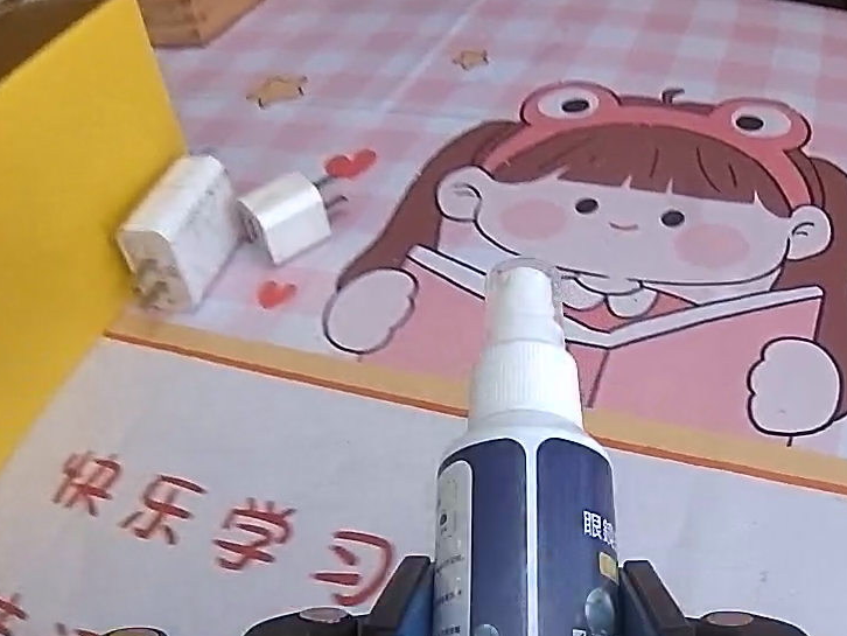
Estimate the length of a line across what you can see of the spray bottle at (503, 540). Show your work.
True size ≈ 2.6 cm
Opposite edges: (436, 540), (615, 540)
Apparent size = 615 − 436 = 179 px
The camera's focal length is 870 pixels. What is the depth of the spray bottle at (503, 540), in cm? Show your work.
Depth = focal length × true size / apparent size = 870 × 2.6 / 179 = 12.6 cm
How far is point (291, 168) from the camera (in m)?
0.41
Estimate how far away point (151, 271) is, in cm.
32.5
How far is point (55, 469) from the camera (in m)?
0.29
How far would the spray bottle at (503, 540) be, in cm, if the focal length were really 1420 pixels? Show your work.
Depth = focal length × true size / apparent size = 1420 × 2.6 / 179 = 20.6 cm
